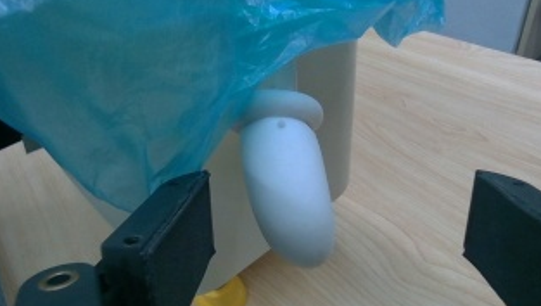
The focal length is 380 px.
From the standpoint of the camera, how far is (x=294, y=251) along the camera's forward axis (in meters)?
0.108

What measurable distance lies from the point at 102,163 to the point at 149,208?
0.016m

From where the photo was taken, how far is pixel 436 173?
0.333m

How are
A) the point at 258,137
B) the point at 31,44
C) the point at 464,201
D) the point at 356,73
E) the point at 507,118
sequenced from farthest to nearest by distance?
the point at 356,73
the point at 507,118
the point at 464,201
the point at 258,137
the point at 31,44

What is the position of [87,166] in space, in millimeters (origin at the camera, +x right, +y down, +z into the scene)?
(-40, 3, 86)

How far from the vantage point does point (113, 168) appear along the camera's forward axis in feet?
0.290

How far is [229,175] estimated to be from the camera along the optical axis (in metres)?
0.171

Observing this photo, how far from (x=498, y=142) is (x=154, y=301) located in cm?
37.6

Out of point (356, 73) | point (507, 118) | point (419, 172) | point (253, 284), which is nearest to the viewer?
point (253, 284)

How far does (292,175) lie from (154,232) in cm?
4.8

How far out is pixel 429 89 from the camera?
442 millimetres

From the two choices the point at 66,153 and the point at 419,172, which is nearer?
the point at 66,153

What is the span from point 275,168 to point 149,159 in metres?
0.037

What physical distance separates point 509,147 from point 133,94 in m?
0.368

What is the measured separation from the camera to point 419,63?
49.2cm

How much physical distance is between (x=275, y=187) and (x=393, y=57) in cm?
46.1

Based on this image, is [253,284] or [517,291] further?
[253,284]

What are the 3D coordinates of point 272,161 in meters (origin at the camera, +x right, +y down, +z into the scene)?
(0.001, 0.003, 0.113)

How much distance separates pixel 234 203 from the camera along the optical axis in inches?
7.22

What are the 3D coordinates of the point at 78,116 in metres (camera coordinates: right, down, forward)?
(-0.038, -0.007, 0.079)

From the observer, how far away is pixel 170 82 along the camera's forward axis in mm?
84

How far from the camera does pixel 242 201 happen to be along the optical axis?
0.187m

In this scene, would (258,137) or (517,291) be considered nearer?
(517,291)
